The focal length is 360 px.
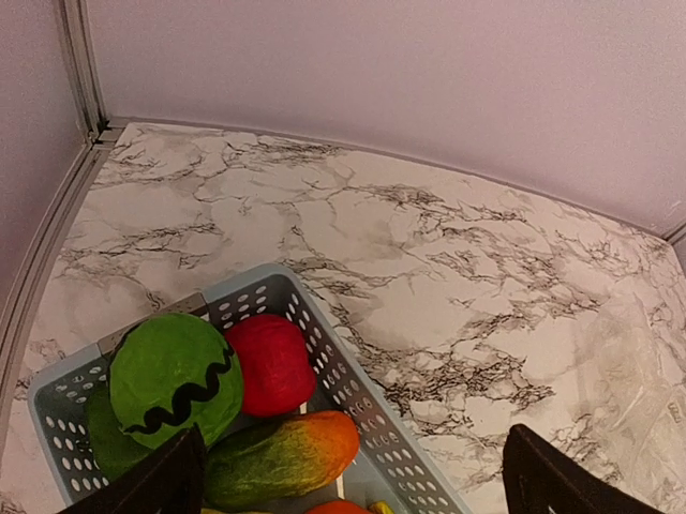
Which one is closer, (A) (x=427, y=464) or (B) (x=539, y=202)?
(A) (x=427, y=464)

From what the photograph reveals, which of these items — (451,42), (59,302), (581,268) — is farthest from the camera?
(581,268)

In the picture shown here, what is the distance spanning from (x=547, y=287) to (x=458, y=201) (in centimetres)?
16.7

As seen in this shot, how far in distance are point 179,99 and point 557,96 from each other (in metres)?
0.521

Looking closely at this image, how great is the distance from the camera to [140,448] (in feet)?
0.593

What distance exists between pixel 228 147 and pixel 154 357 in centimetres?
32.8

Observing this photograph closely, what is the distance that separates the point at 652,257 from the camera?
1.852 feet

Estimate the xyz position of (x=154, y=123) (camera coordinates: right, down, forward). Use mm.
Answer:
(-268, -193, 423)

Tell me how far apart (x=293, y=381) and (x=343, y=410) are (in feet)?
0.220

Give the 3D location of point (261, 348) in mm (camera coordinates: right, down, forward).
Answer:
(-58, 55, 227)

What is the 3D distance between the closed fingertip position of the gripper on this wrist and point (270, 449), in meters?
0.147

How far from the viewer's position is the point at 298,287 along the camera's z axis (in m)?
0.248

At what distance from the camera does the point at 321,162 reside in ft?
1.449

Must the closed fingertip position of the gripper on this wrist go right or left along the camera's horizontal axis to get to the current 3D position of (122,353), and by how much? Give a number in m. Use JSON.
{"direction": "left", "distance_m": 0.119}

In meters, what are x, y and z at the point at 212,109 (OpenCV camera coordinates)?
(-0.186, -0.210, 0.438)

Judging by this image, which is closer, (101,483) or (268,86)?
(101,483)

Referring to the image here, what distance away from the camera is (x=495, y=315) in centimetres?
38.4

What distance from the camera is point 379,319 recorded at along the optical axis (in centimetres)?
34.6

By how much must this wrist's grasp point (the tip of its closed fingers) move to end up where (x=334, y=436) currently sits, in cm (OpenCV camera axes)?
(-1.1, 6.7, 14.0)

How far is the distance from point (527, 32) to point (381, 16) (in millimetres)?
180

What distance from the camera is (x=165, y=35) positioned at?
1.110 feet

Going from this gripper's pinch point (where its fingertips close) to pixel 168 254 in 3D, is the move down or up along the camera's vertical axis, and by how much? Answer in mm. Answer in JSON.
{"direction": "up", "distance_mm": 63}

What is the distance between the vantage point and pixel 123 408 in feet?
0.483

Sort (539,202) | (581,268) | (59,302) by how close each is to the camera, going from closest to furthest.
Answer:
(59,302) → (581,268) → (539,202)

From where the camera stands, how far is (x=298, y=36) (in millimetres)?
361

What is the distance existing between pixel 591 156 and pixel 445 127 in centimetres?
26.9
